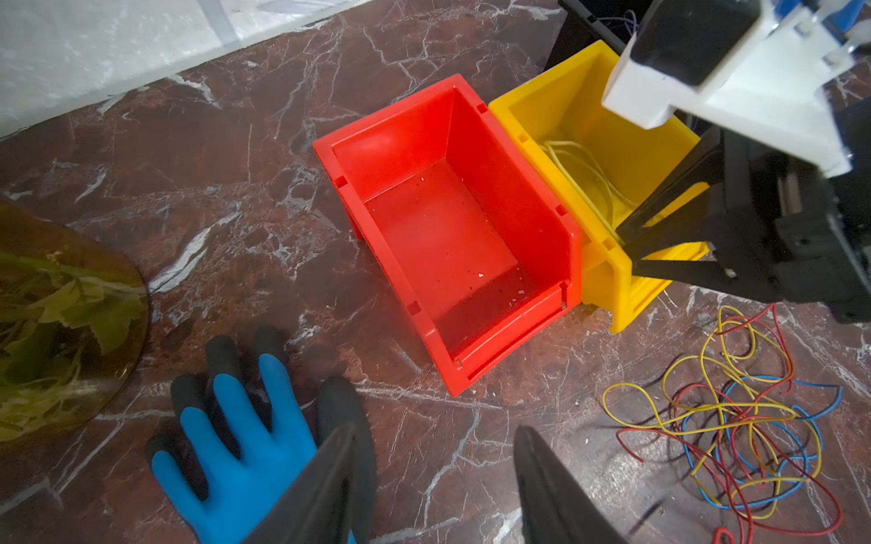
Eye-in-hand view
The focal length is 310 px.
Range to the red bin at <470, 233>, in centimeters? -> Roughly 27.3 cm.
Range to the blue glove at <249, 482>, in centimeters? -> Roughly 19.0 cm.
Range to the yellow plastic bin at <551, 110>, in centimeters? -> Roughly 27.6 cm.
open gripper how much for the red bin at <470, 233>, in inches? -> Roughly 4.7 in.
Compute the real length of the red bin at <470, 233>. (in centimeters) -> Roughly 18.2 cm.
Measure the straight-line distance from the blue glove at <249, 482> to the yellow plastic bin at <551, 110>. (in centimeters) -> Roughly 35.2 cm.
